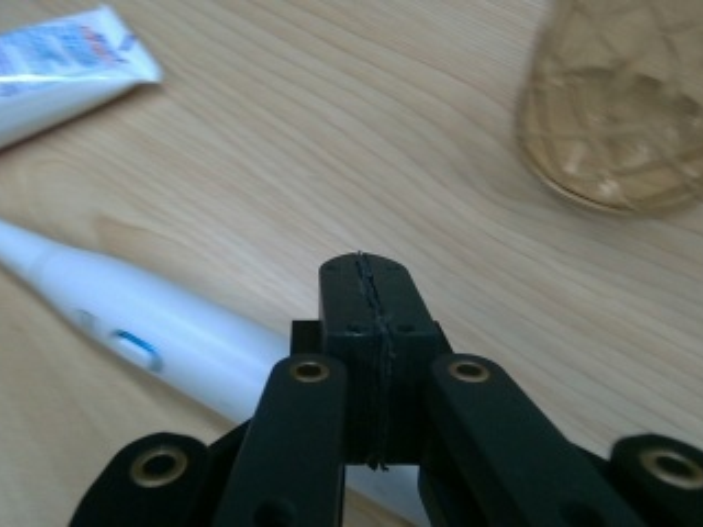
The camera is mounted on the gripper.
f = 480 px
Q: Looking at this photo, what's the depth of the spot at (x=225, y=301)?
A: approx. 14.6 cm
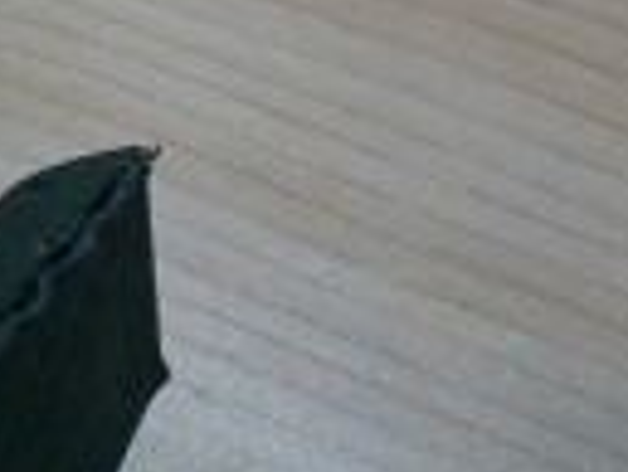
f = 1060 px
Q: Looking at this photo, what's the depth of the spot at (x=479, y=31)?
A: approx. 16.3 cm
